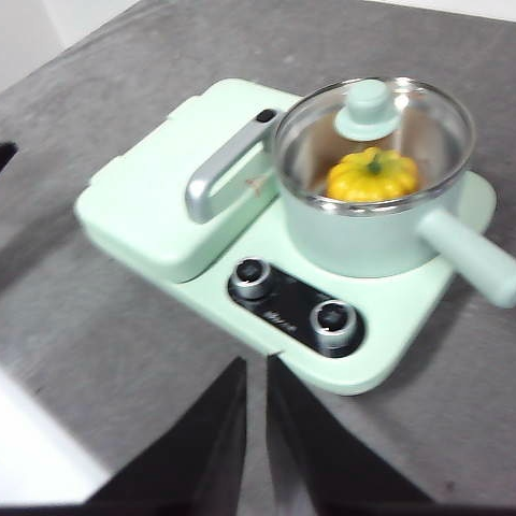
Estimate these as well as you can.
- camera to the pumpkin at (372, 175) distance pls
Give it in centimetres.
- around 41.3 cm
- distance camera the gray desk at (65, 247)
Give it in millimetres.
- around 582 mm
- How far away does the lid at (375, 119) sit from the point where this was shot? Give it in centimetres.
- around 37.3 cm
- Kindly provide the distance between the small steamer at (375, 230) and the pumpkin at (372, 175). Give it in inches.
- around 2.7 in
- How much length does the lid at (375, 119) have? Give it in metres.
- around 0.155 m
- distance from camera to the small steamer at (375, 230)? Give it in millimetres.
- around 366 mm
